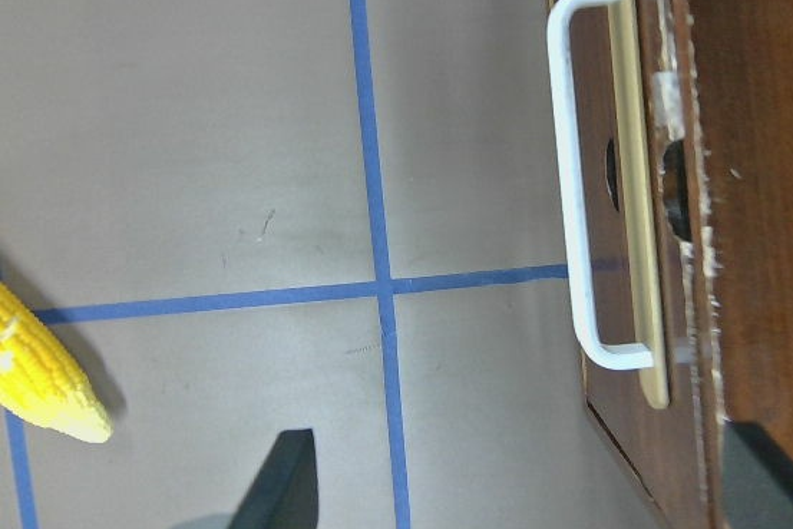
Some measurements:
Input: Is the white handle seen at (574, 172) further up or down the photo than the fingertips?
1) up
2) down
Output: 1
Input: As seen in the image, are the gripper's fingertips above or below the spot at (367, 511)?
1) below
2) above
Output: 2
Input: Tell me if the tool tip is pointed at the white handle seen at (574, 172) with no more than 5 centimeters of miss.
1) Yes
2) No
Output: 2
